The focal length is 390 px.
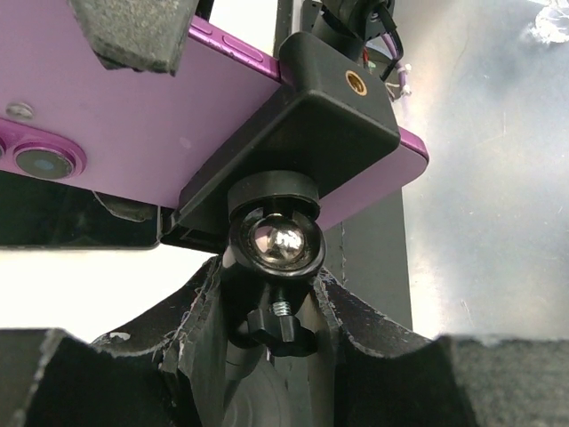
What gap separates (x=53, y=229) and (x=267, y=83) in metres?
0.284

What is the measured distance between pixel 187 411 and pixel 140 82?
70mm

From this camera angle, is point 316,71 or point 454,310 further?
point 454,310

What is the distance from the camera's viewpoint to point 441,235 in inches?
16.11

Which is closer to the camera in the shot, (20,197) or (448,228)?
(20,197)

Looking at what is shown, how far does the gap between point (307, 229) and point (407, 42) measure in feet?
1.647

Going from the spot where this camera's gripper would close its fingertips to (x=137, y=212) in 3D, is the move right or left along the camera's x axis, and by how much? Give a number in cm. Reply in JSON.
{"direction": "left", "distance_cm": 4.8}

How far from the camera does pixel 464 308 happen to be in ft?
1.252

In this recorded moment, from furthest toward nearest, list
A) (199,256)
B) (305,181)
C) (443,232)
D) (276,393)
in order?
(443,232) > (199,256) > (276,393) > (305,181)

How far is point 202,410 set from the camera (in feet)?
0.233

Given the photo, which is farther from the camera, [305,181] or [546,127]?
[546,127]

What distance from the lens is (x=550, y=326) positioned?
398mm

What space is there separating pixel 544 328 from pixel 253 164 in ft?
1.379

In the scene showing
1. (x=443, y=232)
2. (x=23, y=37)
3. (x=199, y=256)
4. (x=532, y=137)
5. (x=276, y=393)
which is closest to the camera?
(x=23, y=37)

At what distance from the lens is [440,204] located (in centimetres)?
42.5

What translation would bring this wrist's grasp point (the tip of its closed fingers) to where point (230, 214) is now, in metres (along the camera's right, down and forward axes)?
(-0.008, -0.020, -0.042)

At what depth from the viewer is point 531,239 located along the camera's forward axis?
43.8cm

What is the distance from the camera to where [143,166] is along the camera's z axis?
0.364ft

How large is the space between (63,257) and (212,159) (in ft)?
0.836

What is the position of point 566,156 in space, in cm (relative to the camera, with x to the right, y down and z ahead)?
(36.7, -7.5, 51.0)

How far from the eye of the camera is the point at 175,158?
0.358 ft

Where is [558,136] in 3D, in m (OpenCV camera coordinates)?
(0.364, -0.102, 0.522)

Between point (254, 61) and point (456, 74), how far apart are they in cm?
51.6

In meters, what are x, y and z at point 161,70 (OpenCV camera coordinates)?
(-0.022, -0.025, 0.068)

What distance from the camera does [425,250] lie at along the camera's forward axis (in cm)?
39.7

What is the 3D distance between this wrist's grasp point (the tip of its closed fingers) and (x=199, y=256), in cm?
19.5

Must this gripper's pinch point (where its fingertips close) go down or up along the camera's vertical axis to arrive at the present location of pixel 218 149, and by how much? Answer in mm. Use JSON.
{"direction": "up", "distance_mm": 38}
